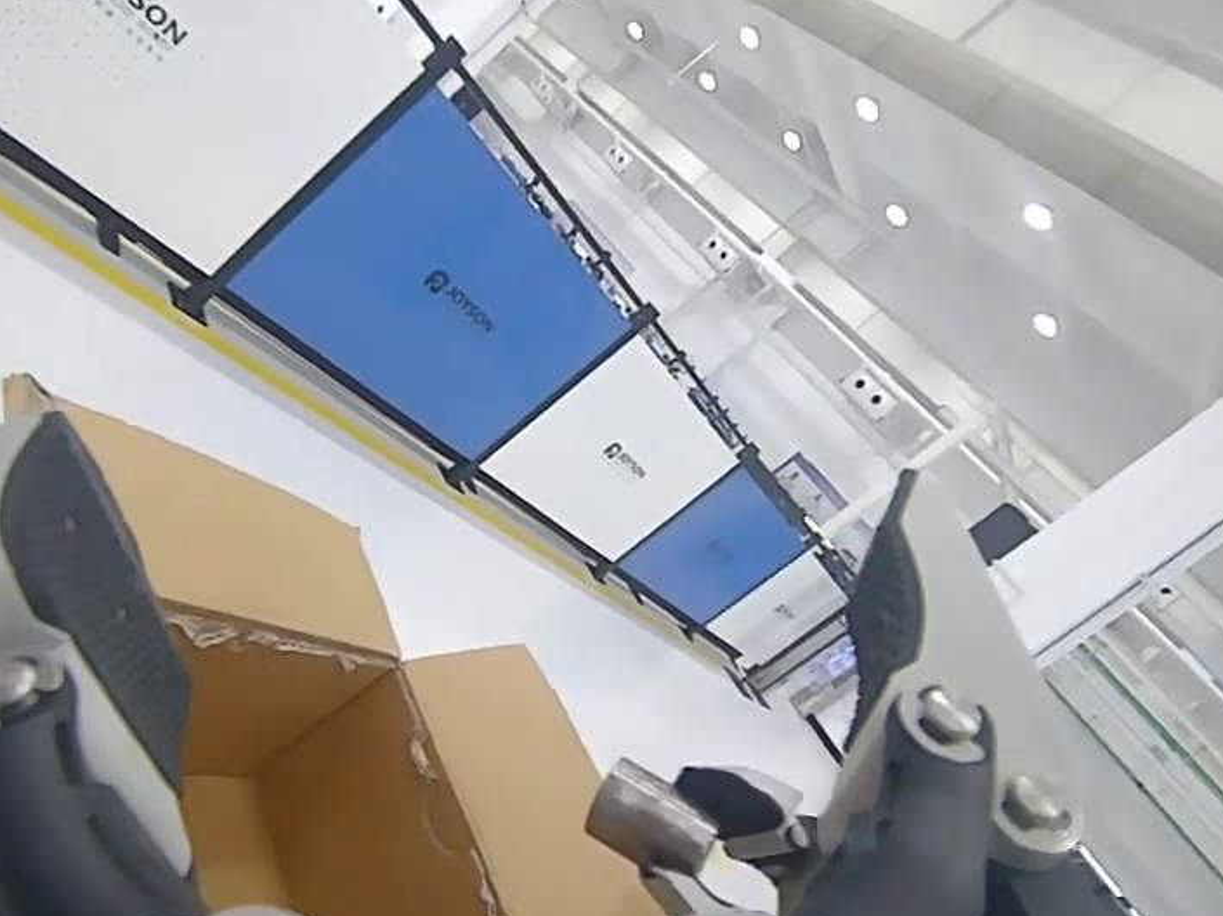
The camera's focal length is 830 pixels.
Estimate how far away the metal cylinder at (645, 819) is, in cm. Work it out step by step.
True size ~ 5.2 cm
Opposite edges: (599, 789), (706, 859)
Size in the image = sqrt((706 - 599)**2 + (859 - 789)**2) = 128 px
Depth = focal length * true size / size in the image = 830 * 5.2 / 128 = 33.7 cm
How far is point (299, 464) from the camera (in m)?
2.617
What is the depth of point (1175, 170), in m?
6.674
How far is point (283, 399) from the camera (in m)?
2.811
